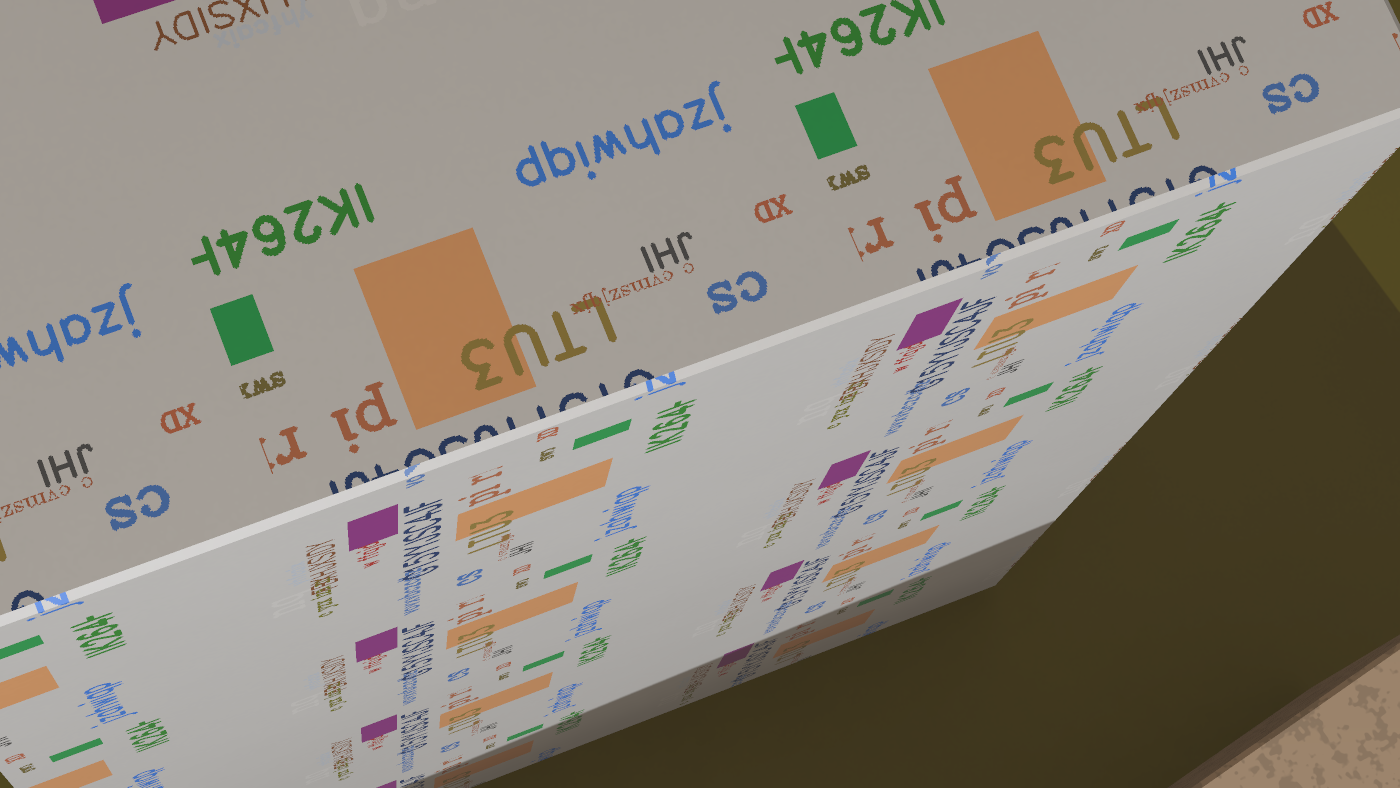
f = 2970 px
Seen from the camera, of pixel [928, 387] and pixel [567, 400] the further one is pixel [928, 387].
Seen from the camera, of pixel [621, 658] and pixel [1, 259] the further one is pixel [621, 658].
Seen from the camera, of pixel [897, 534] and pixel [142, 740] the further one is pixel [897, 534].
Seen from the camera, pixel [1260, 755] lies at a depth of 16.5 inches.
